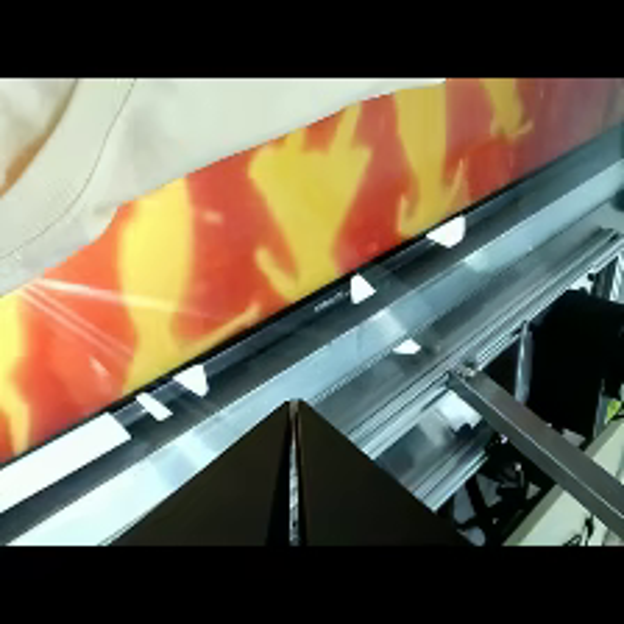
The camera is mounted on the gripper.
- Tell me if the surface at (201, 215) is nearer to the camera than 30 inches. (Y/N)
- Y
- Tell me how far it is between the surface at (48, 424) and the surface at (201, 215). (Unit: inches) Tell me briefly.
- About 5.2 inches, straight-line.
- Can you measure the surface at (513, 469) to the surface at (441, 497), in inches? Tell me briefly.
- Roughly 5.2 inches in a straight line.
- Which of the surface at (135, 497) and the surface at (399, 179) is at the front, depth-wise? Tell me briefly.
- Should be the surface at (135, 497).
